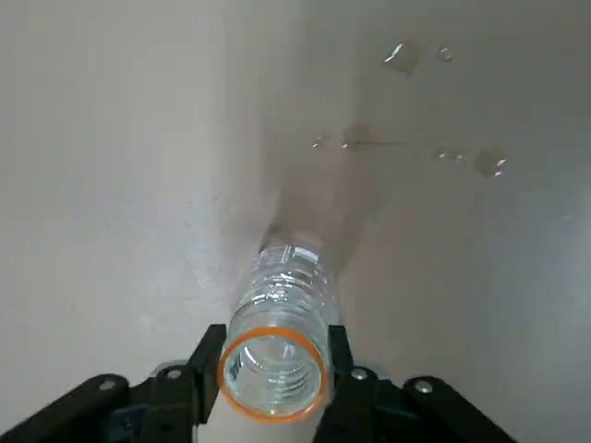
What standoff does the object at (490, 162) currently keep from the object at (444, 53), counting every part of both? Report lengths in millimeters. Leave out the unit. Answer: 55
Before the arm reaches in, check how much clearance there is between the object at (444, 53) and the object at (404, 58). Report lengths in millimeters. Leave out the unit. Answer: 9
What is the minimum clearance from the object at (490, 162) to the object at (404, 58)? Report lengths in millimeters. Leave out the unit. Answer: 63
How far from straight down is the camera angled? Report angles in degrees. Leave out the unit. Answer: 12
